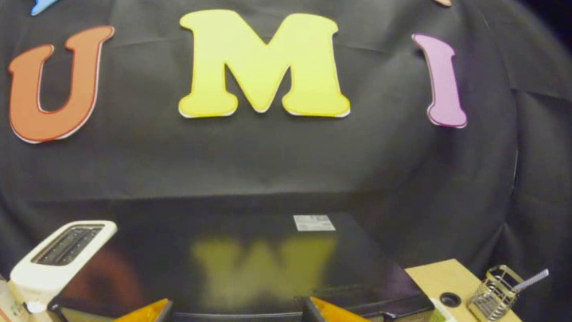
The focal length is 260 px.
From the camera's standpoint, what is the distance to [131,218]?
45.7cm

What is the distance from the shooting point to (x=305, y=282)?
18.9cm

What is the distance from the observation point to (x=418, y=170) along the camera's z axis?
595mm

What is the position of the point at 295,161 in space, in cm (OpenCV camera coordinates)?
(2.0, 0.1, 52.9)

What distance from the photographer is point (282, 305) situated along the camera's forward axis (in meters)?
0.157

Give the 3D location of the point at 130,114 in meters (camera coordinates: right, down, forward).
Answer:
(-0.308, -0.125, 0.448)

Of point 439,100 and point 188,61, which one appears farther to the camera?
point 439,100

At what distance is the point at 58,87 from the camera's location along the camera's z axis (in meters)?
0.390

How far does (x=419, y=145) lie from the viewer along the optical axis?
58.6cm

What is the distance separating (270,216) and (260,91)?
11.86 inches

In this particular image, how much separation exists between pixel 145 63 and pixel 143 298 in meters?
0.509

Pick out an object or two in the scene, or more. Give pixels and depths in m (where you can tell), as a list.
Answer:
- glossy black box-shaped toaster oven (241, 265): 0.212 m
- wire basket (494, 295)
- white slot toaster (62, 261): 0.210 m

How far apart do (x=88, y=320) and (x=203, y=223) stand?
20.2 centimetres

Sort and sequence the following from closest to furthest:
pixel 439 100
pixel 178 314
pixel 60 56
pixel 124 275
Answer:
1. pixel 178 314
2. pixel 124 275
3. pixel 60 56
4. pixel 439 100

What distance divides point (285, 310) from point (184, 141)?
42.1 centimetres

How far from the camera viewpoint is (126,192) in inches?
17.87

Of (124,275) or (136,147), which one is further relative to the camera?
(136,147)

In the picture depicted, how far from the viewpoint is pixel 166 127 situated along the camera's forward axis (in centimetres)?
46.9
